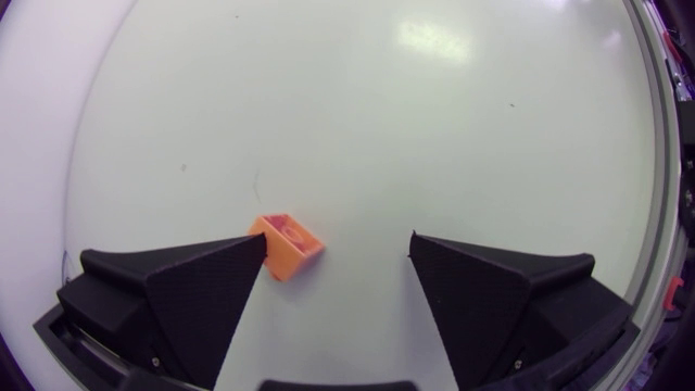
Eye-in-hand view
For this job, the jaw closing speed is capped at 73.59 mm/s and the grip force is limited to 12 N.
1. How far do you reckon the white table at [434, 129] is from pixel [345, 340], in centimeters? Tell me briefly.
Roughly 13.8 cm in a straight line.
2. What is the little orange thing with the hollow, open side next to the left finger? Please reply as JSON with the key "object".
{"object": "toy plastic brick"}
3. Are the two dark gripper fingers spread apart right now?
Yes, there is an open gap between the two fingers.
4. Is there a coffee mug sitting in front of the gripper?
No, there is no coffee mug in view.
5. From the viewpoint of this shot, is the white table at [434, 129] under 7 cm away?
no
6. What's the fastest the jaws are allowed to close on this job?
The jaws may close at up to 73.59 mm/s.
